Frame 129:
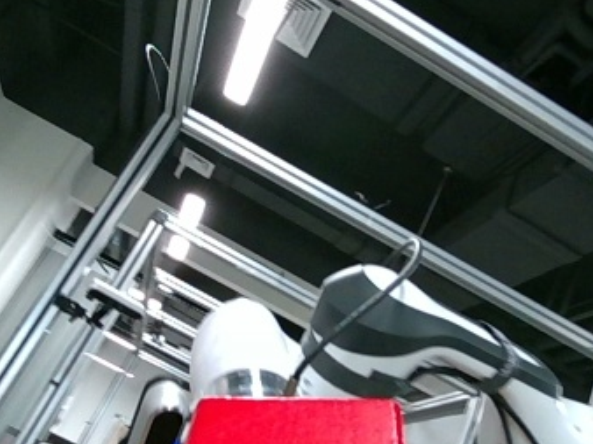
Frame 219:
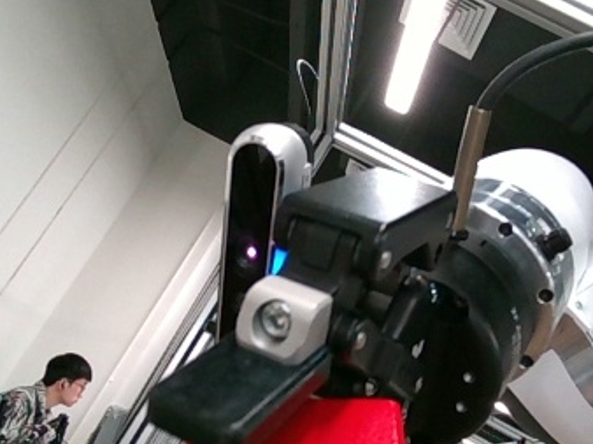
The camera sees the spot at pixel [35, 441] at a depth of 2766 millimeters.
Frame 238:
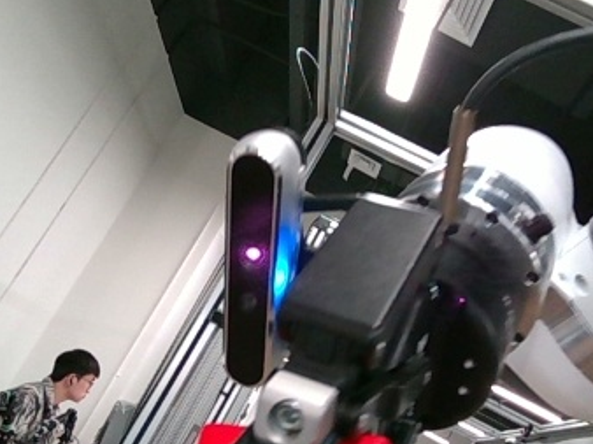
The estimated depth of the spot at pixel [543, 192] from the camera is 309 millimeters.
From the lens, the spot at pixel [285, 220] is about 194 millimeters away.
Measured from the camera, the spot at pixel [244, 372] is 214 millimeters away.
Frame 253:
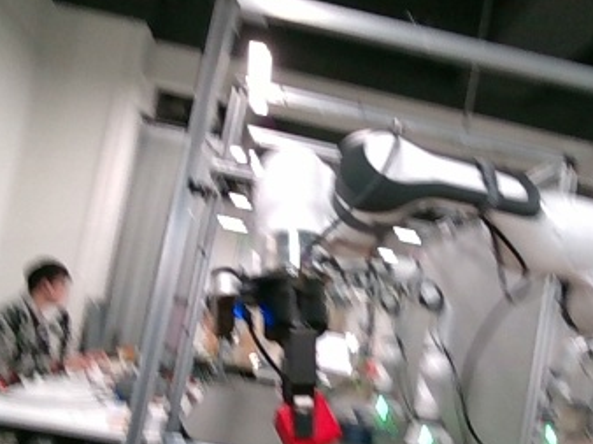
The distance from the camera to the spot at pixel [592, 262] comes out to 830 millimeters.
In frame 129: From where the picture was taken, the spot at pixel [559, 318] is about 1512 millimeters away.
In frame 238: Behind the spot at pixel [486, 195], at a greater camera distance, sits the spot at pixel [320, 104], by 1063 millimeters.
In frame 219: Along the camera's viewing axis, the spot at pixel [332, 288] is 150 millimeters out.
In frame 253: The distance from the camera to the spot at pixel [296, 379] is 697 millimeters.
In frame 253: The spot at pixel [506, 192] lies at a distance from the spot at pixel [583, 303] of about 224 millimeters.
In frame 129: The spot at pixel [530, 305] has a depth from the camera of 1508 millimeters.
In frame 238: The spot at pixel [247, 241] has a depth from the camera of 196 millimeters.
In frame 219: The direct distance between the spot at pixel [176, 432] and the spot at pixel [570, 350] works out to 242 millimeters.
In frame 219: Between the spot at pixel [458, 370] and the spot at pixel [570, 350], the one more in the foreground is the spot at pixel [458, 370].
